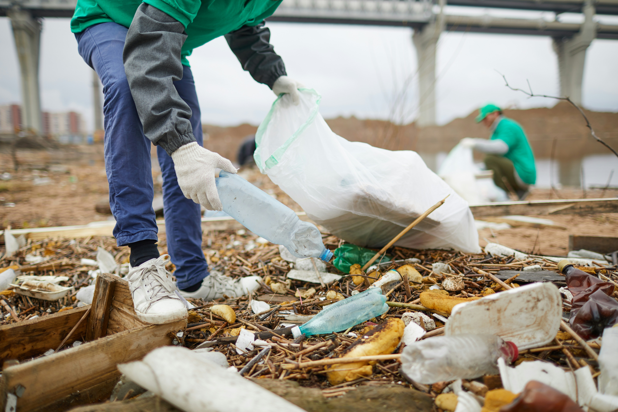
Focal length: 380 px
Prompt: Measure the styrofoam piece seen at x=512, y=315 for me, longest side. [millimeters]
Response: 227 millimeters

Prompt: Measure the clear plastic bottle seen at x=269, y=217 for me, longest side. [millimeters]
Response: 409 millimeters

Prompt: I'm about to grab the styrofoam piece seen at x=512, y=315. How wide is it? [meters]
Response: 0.118 meters

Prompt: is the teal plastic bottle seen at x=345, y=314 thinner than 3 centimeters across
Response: No

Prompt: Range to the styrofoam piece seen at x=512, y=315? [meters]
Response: 0.750 meters

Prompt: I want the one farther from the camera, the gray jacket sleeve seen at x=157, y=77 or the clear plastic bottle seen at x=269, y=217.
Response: The clear plastic bottle

